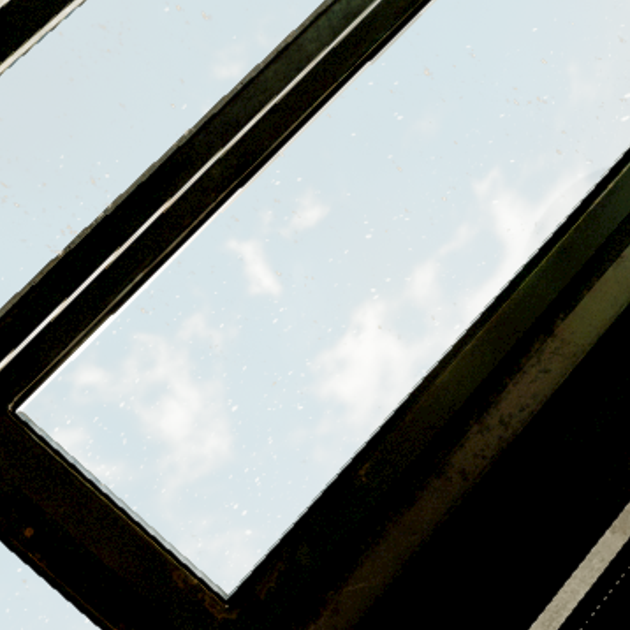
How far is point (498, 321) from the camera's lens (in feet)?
4.01

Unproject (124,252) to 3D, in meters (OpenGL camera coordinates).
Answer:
(-0.39, 0.13, -1.23)

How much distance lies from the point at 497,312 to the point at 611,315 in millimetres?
273

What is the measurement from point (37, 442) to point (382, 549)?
28.9 inches

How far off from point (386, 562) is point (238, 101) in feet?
3.35

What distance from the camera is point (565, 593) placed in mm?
1164

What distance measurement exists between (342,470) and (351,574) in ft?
0.71

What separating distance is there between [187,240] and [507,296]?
709mm

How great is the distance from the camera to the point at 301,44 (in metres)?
1.24

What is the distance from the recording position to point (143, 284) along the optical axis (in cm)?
122

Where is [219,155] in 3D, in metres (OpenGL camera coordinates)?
(-0.20, 0.34, -1.25)

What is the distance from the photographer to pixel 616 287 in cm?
123

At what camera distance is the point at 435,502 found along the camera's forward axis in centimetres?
118

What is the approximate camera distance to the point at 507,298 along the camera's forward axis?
123 cm

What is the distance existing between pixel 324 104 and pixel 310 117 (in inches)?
1.7

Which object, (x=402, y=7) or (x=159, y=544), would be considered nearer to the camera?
(x=159, y=544)

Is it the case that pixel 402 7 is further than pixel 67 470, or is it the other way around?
pixel 402 7

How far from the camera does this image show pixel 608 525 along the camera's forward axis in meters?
1.18

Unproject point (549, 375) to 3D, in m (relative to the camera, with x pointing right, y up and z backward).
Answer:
(0.53, -0.14, -1.21)

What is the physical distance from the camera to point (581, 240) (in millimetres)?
1245

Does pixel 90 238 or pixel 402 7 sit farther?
pixel 402 7
